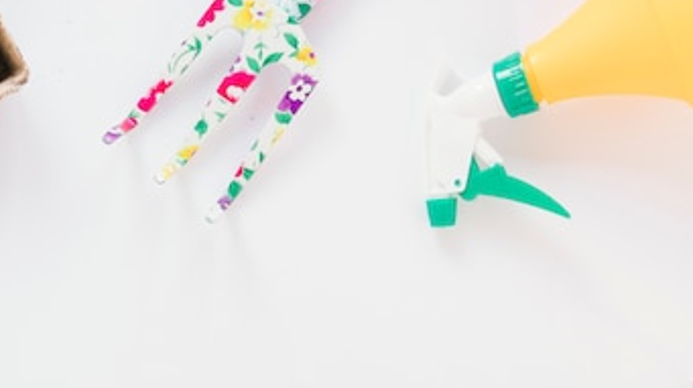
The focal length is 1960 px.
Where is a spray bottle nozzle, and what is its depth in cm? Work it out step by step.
Location: (470, 149)
Opposite edges: (450, 70), (480, 196)
Size in the image = √((480 − 450)² + (196 − 70)²) = 130 px
Actual size ≈ 6.8 cm
Distance = focal length × actual size / size in the image = 1960 × 6.8 / 130 = 102.5 cm
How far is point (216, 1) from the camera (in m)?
1.026
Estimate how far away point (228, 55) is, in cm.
105.6
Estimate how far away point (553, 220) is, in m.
1.055
